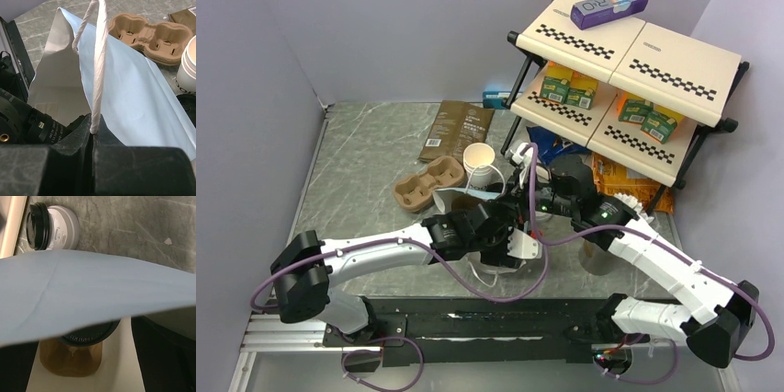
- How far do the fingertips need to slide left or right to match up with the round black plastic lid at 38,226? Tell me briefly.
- Something like 9 cm to the left.
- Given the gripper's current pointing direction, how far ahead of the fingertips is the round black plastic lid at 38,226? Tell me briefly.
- 18 cm in the pointing direction.
